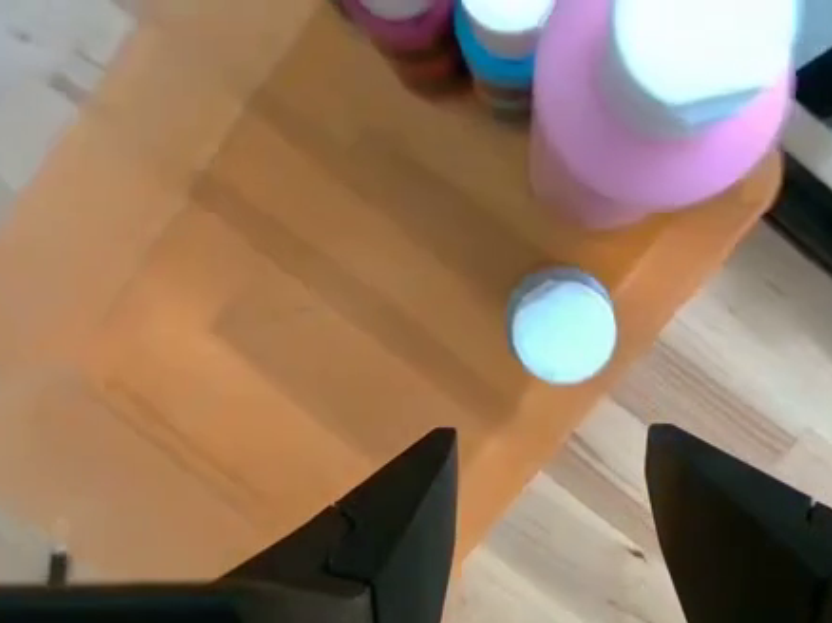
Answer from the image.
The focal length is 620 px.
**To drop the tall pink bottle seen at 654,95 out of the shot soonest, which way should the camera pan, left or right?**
Left

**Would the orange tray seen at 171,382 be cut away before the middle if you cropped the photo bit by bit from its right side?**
No

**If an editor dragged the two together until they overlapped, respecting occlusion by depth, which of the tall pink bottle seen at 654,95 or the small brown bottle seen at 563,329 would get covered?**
The small brown bottle

